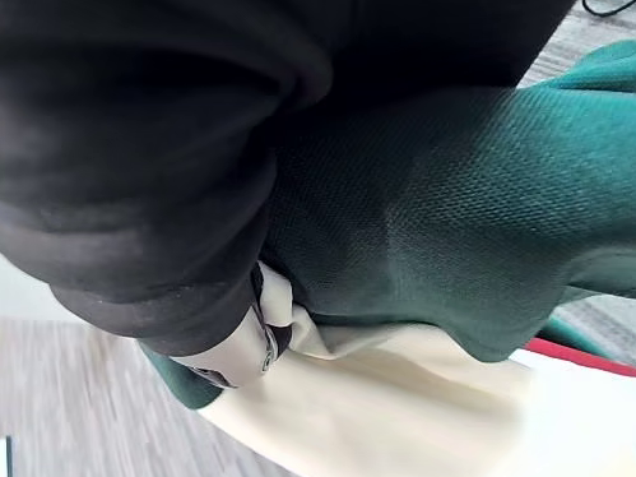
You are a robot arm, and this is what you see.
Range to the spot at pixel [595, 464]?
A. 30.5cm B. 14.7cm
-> B
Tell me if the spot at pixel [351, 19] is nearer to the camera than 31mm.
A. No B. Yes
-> A
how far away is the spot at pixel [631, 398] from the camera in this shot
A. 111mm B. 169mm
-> B
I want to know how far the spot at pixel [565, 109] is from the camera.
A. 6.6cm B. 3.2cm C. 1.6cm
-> A
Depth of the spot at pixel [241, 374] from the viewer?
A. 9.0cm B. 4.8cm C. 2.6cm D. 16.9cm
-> A
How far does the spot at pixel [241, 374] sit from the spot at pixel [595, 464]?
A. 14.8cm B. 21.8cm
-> A
